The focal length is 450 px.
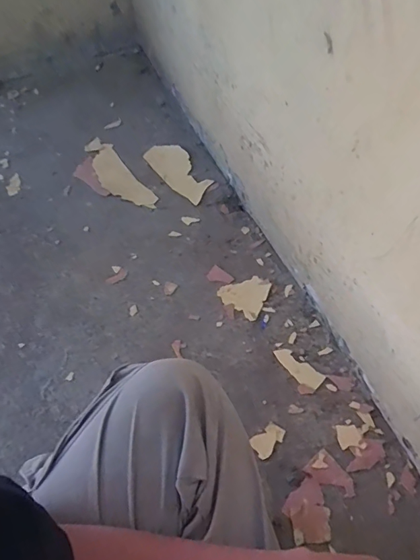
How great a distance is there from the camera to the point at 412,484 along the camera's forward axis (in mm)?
619

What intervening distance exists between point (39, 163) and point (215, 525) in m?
0.84

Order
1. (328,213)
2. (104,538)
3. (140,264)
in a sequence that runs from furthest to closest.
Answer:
(140,264) → (328,213) → (104,538)

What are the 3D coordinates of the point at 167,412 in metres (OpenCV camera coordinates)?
(-0.043, 0.136, 0.459)

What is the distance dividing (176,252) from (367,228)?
422mm

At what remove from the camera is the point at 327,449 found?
25.48 inches

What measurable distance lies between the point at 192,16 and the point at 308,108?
0.36m

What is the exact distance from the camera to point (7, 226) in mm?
917

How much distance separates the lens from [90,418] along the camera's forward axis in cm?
48.1

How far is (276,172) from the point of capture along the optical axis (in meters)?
0.68

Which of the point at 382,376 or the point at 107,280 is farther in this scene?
the point at 107,280

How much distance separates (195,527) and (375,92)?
1.459ft

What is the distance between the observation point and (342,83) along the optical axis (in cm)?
44.7

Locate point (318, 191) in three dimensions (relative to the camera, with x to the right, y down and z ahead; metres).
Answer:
(0.140, -0.115, 0.581)

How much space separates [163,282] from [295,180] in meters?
0.31

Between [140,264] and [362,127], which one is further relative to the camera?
[140,264]

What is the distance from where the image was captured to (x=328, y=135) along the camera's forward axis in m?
0.51

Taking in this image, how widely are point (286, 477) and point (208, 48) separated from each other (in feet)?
2.20

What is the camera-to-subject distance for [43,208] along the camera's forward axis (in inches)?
36.75

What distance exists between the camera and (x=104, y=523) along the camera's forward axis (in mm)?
430

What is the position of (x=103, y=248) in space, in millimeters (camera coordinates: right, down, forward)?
(-206, -62, 871)

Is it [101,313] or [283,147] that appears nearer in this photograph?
[283,147]

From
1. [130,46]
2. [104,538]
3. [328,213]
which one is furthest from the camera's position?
[130,46]
